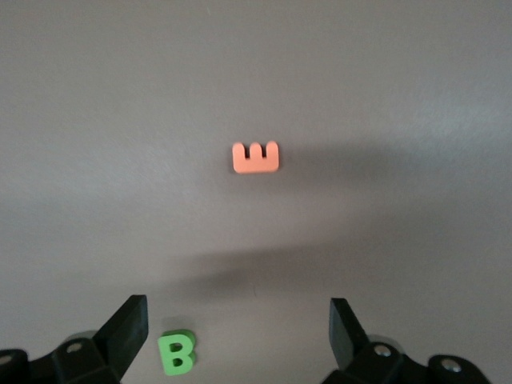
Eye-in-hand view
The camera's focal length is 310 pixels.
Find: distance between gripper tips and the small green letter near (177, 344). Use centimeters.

around 10.1 cm

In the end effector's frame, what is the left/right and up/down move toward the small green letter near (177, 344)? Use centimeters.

5.2 cm to the left, 5.7 cm down

